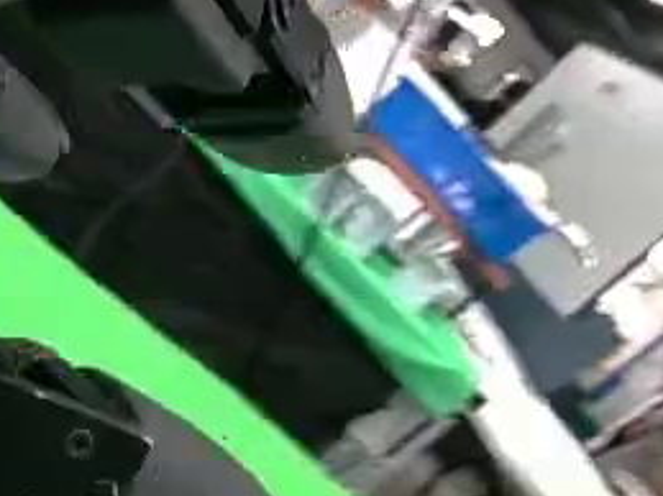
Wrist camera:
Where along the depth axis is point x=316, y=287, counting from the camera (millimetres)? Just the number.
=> 1066
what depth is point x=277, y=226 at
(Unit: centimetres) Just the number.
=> 103.3
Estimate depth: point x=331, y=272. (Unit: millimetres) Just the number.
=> 1063
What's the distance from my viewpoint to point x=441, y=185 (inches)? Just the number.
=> 46.9
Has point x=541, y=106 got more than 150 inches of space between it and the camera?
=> No.
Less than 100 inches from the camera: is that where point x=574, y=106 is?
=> Yes.
